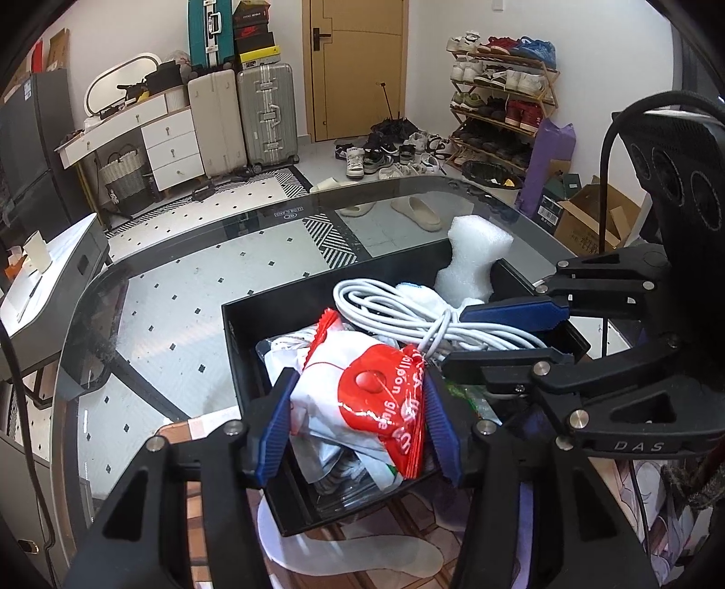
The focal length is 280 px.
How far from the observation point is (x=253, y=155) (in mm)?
1511

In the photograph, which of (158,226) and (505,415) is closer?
(505,415)

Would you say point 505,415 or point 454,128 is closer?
point 505,415

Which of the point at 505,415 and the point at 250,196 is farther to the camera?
the point at 250,196

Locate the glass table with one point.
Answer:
(181, 290)

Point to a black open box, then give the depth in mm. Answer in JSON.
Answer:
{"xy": [240, 335], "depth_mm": 148}

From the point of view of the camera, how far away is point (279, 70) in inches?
45.84

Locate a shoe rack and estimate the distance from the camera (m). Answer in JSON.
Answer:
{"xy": [503, 104], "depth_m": 1.160}

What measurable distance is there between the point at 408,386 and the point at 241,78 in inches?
71.49

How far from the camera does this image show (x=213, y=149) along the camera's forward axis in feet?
4.471

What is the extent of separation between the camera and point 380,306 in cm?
15.2

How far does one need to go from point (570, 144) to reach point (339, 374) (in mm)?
1598

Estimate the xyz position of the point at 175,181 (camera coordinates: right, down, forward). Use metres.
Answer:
(-1.197, -0.771, 1.375)

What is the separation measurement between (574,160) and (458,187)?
4.113ft

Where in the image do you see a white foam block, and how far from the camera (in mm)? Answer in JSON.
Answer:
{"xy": [476, 258], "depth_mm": 163}

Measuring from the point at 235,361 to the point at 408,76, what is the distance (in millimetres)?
2703

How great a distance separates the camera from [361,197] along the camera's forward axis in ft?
1.380

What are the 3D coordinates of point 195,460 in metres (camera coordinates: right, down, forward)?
(-0.048, 0.047, 0.061)

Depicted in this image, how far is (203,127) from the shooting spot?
1.229m

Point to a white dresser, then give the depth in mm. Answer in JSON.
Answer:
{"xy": [163, 132], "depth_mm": 1117}

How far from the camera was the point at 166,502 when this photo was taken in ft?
0.138

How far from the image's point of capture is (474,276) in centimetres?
16.8
